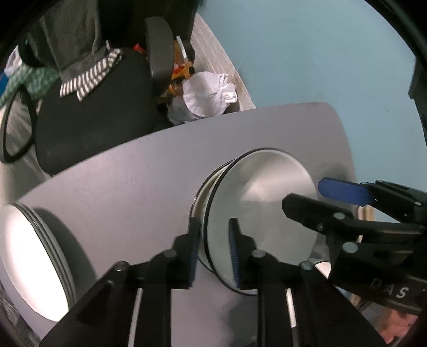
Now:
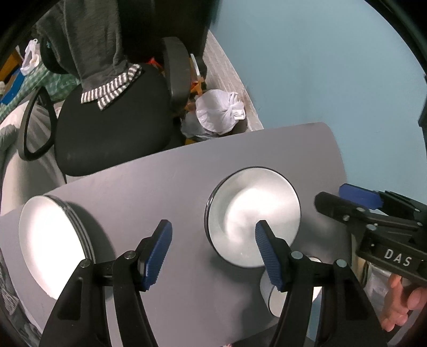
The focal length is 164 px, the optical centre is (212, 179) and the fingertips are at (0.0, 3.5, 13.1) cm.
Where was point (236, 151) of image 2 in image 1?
[229, 133]
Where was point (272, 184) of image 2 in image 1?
[281, 167]
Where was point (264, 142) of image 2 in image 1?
[262, 123]
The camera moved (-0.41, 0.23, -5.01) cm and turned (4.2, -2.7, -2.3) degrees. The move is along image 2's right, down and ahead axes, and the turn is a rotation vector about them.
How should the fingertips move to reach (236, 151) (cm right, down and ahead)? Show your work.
In image 1: (229, 133)
Lens distortion: small
With the camera's turn undone = (229, 133) rotated by (-4.2, 2.7, 2.3) degrees = (238, 146)
Disparity in y = 146 - 151 = -5 px, too small to triangulate
Estimated depth ≈ 24.6 cm
Right of the camera ≈ 3.7 cm
Down from the camera ≈ -4.4 cm
Offset = (right, down, depth) - fingertips = (3.7, -4.4, 24.6) - (0.0, 3.5, 13.1) = (3.7, -7.9, 11.5) cm
Would the fingertips close on that exact spot? no
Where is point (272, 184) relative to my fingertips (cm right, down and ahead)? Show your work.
In image 1: (281, 167)
Lens distortion: small
With the camera's turn undone = (281, 167) rotated by (-4.2, 2.7, 2.3) degrees = (290, 182)
Disparity in x = 290 - 272 = 18 px
Pixels from centre = 290 - 212 = 78 px
Depth = (focal length · move right - pixels from centre · move ahead) / disparity = (164 · (-0.41) - 78 · (-5.01)) / 18 = (-67.24 - (-390.78)) / 18 = 323.54 / 18 = 18.0 cm
Right of the camera ≈ 6.9 cm
Down from the camera ≈ 0.5 cm
Offset = (right, down, depth) - fingertips = (6.9, 0.5, 18.0) - (0.0, 3.5, 13.1) = (6.9, -3.0, 4.9) cm
Would the fingertips close on that exact spot? no
